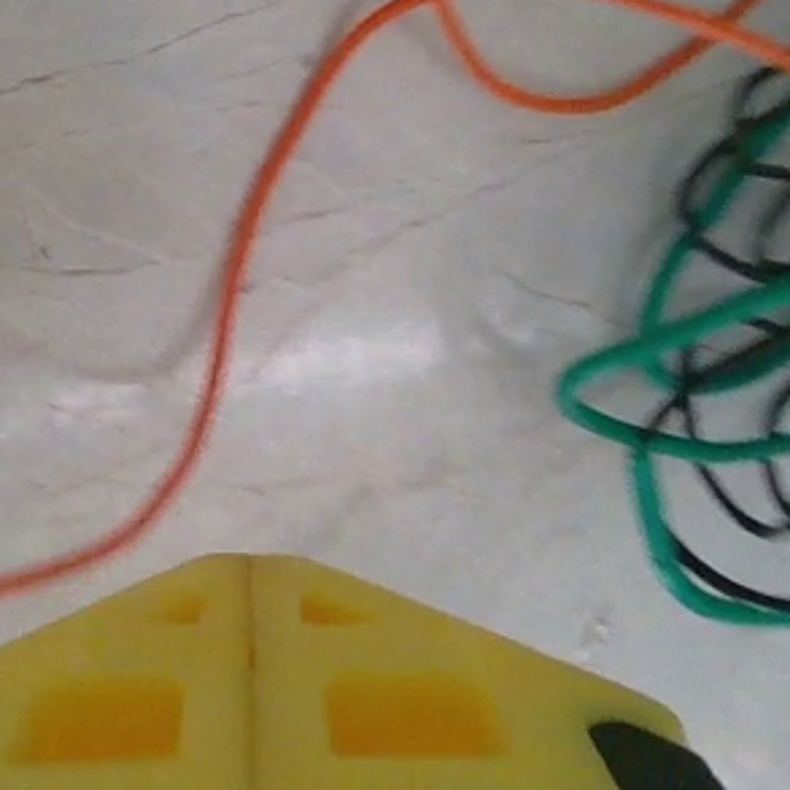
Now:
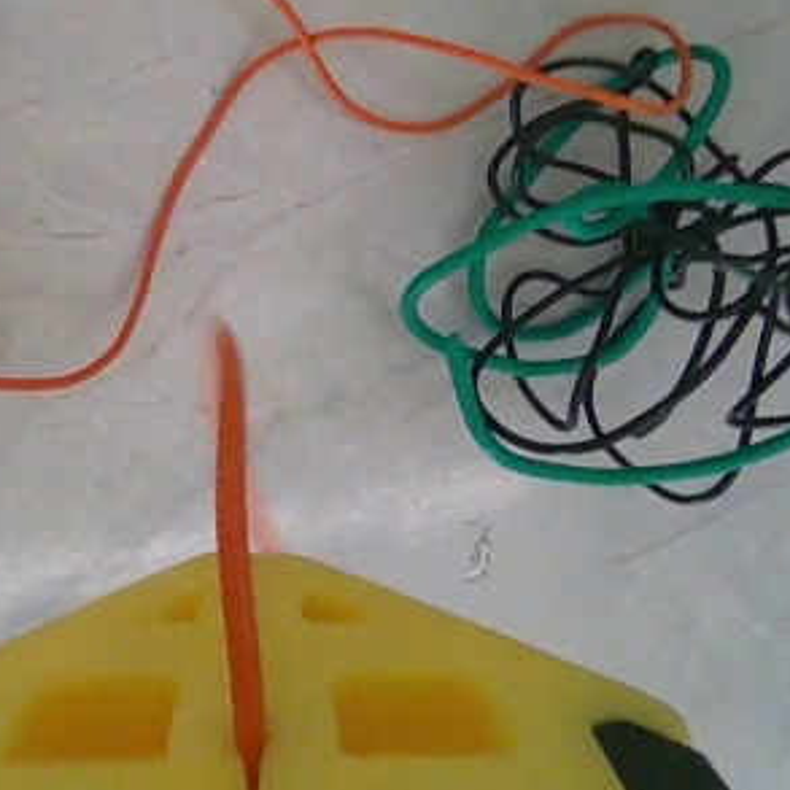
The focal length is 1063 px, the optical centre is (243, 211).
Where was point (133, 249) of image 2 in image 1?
[176, 287]
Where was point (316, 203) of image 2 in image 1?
[436, 218]
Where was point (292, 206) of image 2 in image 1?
[403, 223]
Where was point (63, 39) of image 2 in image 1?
out of view
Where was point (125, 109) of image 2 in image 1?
[172, 89]
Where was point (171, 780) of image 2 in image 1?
on the gripper
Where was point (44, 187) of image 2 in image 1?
[49, 204]
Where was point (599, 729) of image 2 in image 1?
on the gripper
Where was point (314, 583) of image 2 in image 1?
on the gripper
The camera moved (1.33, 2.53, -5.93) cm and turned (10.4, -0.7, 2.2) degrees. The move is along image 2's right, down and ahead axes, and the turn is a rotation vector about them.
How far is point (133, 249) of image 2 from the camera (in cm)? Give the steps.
Same point in image 1: (176, 287)
Lens distortion: small
Without the rotation = (176, 287) rotated by (-10.4, 0.7, -2.2) degrees = (194, 488)
Disparity in y = 488 - 249 = 239 px
Pixels from centre = 488 - 211 = 277 px
Depth = (focal length * move down - pixels from centre * move ahead) / disparity = (1063 * 2.53 - 277 * (-5.93)) / 239 = (2689.39 - (-1642.61)) / 239 = 4332 / 239 = 18.1 cm
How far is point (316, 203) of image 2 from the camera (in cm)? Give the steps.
Same point in image 1: (436, 218)
Lens distortion: small
Without the rotation = (436, 218) rotated by (-10.4, 0.7, -2.2) degrees = (457, 406)
Disparity in y = 406 - 203 = 203 px
Pixels from centre = 406 - 211 = 195 px
Depth = (focal length * move down - pixels from centre * move ahead) / disparity = (1063 * 2.53 - 195 * (-5.93)) / 203 = (2689.39 - (-1156.35)) / 203 = 3845.74 / 203 = 18.9 cm
